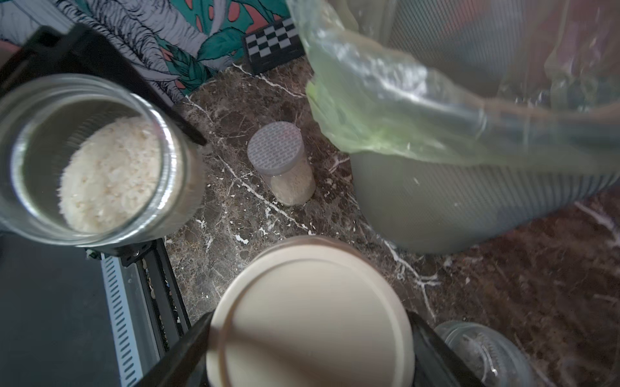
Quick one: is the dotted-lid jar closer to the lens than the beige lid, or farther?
farther

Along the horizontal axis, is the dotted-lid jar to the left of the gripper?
yes

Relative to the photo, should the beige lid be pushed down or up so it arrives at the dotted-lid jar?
up

